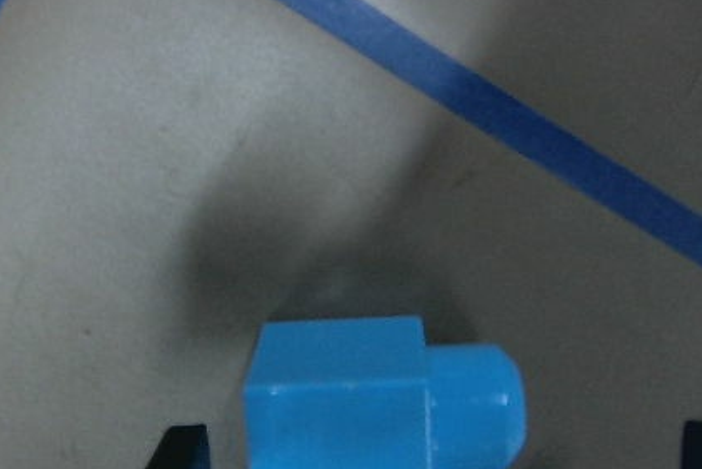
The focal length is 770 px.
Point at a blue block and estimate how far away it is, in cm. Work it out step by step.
Location: (382, 434)
Edges: (247, 434), (524, 434)
Size in pixels = 524 - 247 = 277 px
Real size ≈ 5.8 cm
Depth = focal length * real size / size in pixels = 770 * 5.8 / 277 = 16.1 cm
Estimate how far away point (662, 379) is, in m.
0.188
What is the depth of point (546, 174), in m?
0.177
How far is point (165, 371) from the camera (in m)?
0.186
